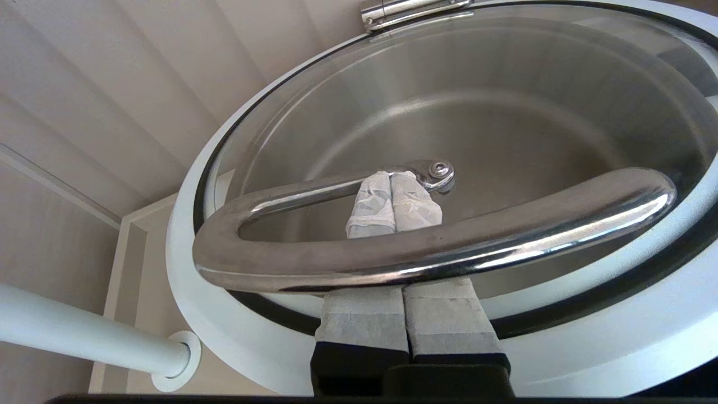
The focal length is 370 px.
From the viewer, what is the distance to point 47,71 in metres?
0.370

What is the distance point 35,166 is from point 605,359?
1.886 feet

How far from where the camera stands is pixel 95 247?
47.2 cm

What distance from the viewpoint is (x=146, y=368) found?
13.02 inches

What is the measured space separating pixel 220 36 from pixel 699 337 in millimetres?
433

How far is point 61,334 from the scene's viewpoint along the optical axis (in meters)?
0.260

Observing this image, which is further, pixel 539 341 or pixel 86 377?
pixel 86 377

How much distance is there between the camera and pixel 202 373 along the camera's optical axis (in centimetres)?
34.8

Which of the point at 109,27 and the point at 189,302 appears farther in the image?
the point at 109,27

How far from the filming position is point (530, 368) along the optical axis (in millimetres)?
104

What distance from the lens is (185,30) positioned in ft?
1.224

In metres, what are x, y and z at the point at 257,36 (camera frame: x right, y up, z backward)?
(-0.111, 0.187, -0.393)

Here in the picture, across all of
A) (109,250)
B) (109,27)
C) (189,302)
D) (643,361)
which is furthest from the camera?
(109,250)

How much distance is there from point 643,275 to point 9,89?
0.542 m

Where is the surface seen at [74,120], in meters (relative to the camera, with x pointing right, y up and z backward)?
(-0.326, 0.100, -0.411)

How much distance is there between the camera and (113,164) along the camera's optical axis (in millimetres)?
460

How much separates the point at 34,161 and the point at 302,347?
49.0 centimetres
